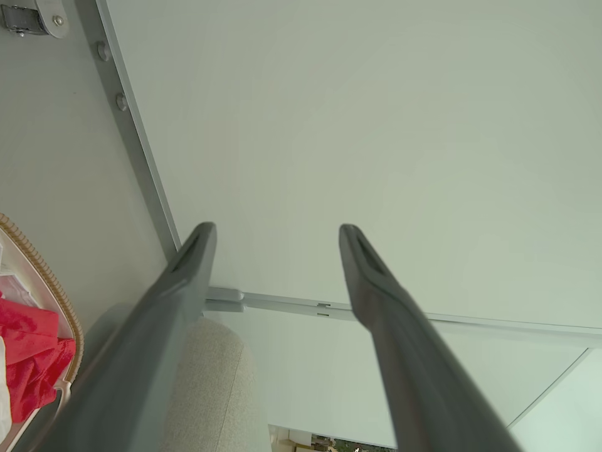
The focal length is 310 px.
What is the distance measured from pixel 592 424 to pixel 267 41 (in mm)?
1646

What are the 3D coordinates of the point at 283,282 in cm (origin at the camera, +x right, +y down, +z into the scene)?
(-4.9, 16.0, 88.0)

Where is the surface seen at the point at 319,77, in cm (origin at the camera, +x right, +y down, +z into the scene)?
(3.3, -25.9, 52.7)

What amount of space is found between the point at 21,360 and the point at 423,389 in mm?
469

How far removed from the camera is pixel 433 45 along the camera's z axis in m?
0.478

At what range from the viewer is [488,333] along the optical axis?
89.0cm

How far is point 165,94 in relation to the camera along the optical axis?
566mm

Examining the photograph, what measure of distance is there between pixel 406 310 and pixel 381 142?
0.563 m

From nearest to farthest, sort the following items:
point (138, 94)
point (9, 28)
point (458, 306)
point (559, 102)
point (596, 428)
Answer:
point (9, 28)
point (559, 102)
point (138, 94)
point (458, 306)
point (596, 428)

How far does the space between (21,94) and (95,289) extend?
393mm

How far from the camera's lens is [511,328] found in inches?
34.16

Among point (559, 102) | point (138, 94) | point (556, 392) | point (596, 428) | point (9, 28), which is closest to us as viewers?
point (9, 28)

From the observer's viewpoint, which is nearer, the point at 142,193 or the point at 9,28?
the point at 9,28

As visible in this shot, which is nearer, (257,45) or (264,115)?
(257,45)

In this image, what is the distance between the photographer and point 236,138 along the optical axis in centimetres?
61.3

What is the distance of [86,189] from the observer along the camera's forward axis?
1.849 feet

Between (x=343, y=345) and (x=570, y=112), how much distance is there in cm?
83.8

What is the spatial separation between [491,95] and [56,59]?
2.432 ft

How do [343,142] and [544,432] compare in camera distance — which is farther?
[544,432]

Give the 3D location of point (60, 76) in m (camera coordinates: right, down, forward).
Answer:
(-0.426, -0.266, 0.480)

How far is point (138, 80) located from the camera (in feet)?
1.810

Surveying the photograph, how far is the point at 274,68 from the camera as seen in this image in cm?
52.3

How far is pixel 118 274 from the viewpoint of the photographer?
2.231 feet
